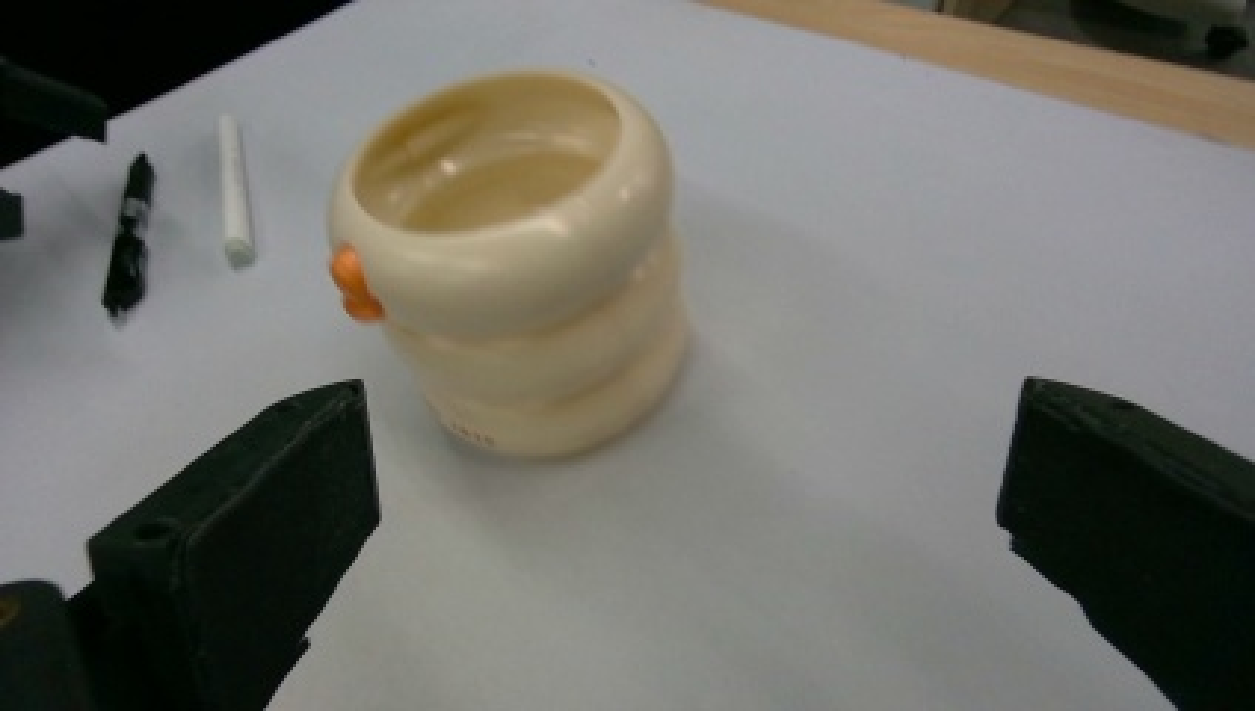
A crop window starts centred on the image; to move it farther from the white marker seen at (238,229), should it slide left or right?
right
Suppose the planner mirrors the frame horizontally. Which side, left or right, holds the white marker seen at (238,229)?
right
